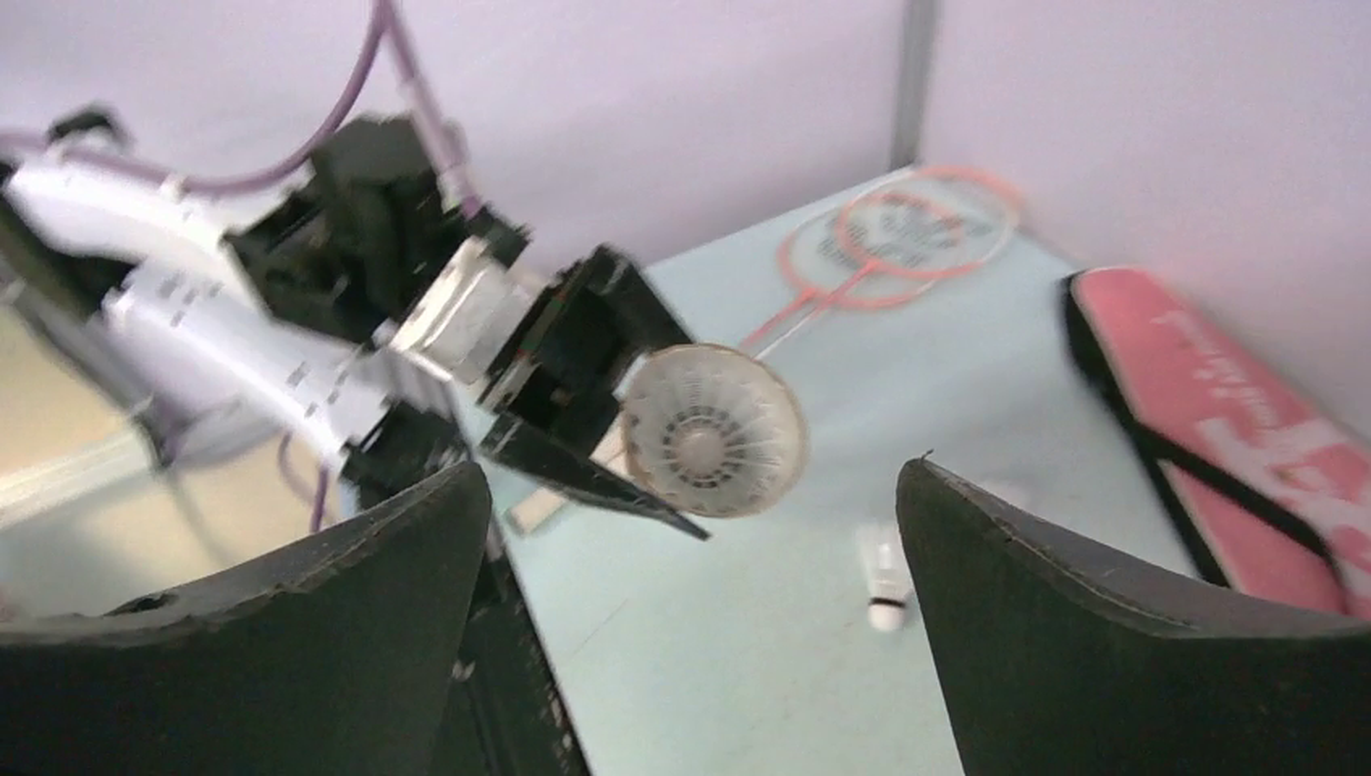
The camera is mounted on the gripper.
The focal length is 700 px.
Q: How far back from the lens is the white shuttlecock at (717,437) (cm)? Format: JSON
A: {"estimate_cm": 27.2}
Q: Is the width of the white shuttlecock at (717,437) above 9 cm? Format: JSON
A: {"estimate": false}
